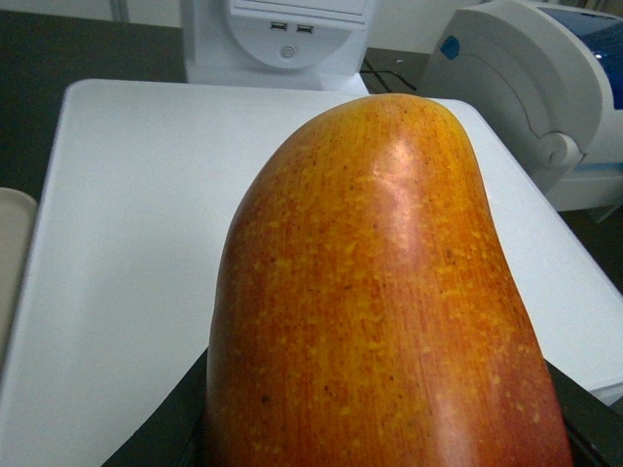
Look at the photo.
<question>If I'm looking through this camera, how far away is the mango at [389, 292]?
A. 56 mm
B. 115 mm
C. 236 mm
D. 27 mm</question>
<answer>A. 56 mm</answer>
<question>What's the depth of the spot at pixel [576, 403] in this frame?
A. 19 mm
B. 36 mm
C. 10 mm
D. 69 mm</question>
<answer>D. 69 mm</answer>
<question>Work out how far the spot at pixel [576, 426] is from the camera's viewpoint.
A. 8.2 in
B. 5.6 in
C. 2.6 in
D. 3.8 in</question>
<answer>C. 2.6 in</answer>
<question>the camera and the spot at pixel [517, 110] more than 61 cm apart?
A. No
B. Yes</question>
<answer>A. No</answer>
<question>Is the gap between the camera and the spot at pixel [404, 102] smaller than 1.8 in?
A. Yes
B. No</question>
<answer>B. No</answer>
